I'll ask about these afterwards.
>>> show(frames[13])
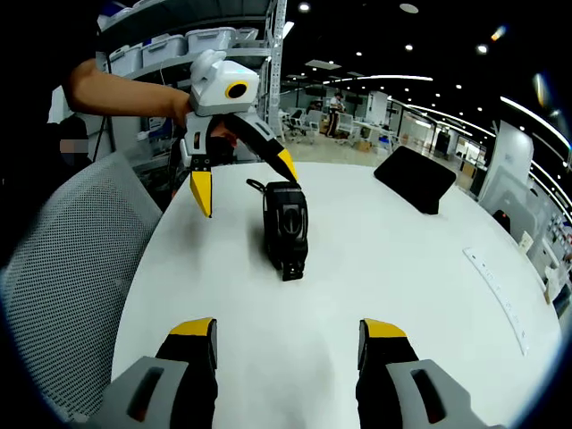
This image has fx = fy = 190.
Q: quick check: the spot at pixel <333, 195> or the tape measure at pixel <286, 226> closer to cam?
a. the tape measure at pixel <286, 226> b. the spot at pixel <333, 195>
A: a
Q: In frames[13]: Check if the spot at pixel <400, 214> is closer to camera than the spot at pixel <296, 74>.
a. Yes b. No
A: a
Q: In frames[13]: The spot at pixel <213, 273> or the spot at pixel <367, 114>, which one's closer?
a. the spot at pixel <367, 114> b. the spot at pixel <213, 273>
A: b
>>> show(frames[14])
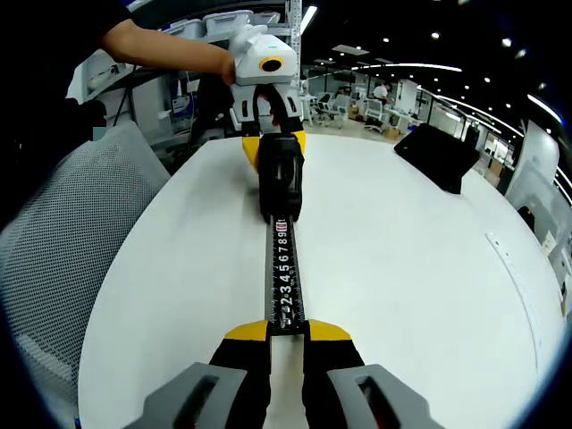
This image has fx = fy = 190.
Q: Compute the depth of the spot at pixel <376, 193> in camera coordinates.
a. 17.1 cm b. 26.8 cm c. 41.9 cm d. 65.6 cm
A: b
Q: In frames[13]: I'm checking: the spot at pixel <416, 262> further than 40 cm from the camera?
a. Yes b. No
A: b
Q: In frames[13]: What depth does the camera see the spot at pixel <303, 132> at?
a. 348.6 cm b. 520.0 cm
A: a
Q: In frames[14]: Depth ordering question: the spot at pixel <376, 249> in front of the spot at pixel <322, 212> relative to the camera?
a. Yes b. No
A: a
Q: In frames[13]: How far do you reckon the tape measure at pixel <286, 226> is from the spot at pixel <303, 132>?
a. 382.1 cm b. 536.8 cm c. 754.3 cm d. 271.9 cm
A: a
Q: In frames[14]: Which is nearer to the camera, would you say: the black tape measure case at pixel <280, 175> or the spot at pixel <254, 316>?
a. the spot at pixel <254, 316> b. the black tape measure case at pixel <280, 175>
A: a
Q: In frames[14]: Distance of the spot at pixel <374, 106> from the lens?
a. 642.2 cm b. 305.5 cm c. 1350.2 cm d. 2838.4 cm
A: b
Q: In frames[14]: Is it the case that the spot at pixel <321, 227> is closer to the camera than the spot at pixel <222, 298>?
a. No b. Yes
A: a
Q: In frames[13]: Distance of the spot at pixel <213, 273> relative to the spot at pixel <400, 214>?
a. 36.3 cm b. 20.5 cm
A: a
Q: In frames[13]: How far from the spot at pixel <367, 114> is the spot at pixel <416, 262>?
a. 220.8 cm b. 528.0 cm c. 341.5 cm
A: b
